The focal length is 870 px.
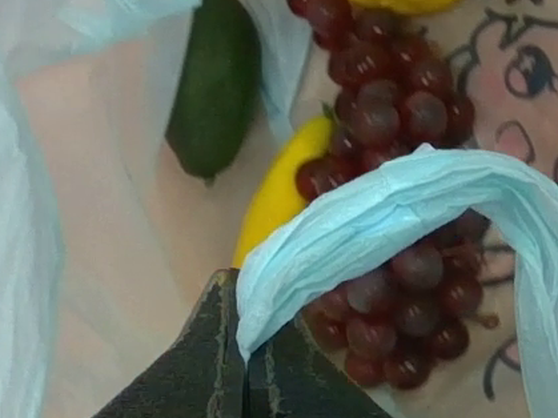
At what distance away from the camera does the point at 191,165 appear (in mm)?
424

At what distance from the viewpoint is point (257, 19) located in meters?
0.450

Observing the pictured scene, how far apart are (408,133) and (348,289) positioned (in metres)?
0.069

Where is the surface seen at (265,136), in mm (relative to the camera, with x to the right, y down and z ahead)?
(-7, -37, 438)

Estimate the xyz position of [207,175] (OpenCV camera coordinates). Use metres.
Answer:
(-0.036, -0.017, 0.428)

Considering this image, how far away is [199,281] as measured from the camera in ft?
1.454

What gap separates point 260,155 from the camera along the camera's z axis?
43.8 cm

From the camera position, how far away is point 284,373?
0.339 feet

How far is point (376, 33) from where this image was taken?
0.395 meters

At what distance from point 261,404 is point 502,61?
1.089 ft

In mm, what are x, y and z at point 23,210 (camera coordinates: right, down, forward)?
(-71, 0, 239)

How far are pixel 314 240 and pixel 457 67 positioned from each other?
308 mm

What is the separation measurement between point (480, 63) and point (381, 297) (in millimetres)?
128

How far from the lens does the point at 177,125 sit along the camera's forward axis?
0.419m

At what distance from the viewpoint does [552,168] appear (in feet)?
1.255

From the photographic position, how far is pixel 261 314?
0.113m
